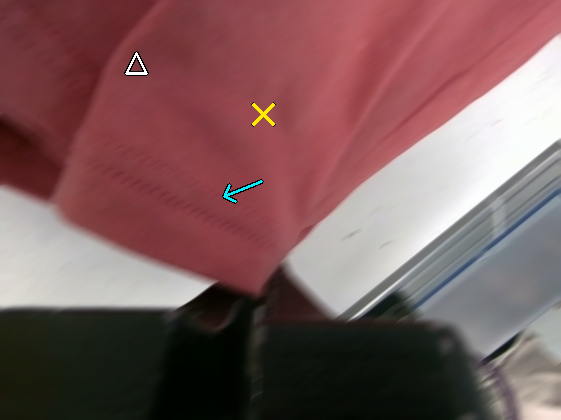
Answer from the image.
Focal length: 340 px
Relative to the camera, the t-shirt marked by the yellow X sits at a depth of 10.2 cm.
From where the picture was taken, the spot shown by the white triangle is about 8.5 cm away.
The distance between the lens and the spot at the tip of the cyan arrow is 9.6 cm.
